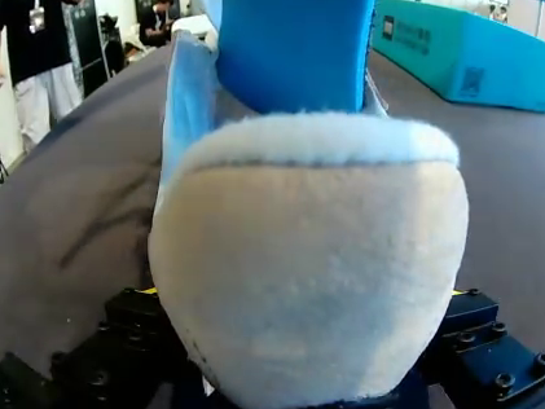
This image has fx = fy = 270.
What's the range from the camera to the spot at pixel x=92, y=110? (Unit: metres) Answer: It's 0.377 metres away.
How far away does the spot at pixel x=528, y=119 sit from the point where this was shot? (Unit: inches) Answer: Approximately 11.1 inches.
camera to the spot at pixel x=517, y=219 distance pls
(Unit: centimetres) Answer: Maybe 15.3 centimetres.
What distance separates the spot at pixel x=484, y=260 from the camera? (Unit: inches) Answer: It's roughly 5.3 inches from the lens.
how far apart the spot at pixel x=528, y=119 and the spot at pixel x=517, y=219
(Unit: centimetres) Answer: Just about 29.7 centimetres.
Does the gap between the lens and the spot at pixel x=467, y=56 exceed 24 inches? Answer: No
